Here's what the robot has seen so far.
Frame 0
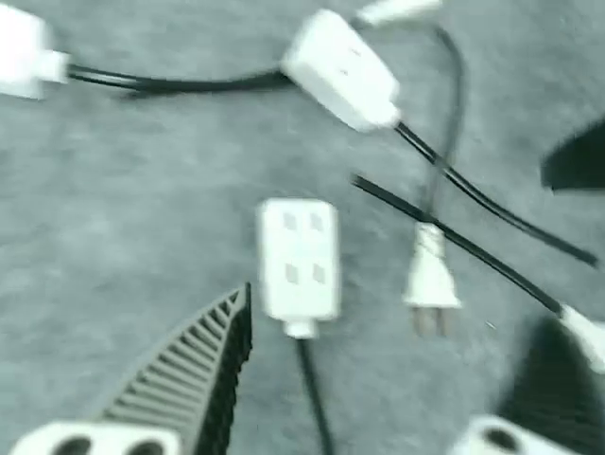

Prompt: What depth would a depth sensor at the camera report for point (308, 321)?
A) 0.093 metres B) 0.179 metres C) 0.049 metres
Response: B) 0.179 metres

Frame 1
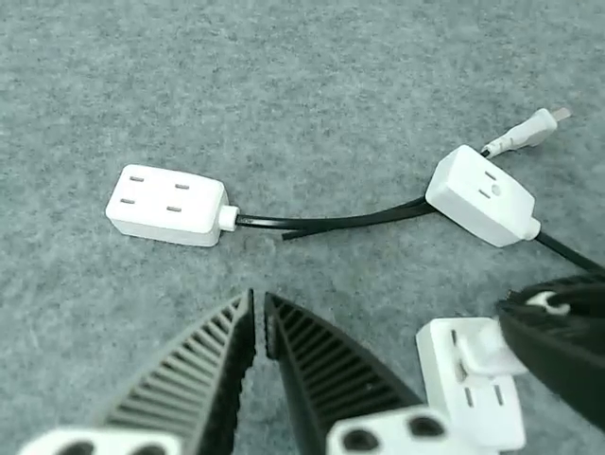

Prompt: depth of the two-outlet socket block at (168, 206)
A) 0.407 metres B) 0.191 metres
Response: B) 0.191 metres

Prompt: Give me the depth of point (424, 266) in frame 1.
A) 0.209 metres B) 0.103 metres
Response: A) 0.209 metres

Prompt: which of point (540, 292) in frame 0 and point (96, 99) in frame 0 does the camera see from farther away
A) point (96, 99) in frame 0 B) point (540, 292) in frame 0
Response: B) point (540, 292) in frame 0

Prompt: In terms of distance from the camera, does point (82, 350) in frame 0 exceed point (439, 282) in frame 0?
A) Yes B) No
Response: B) No

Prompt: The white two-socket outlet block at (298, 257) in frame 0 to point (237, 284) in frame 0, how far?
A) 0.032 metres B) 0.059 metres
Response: A) 0.032 metres

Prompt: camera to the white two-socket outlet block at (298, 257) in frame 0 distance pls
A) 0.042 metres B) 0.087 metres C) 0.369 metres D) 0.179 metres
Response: D) 0.179 metres

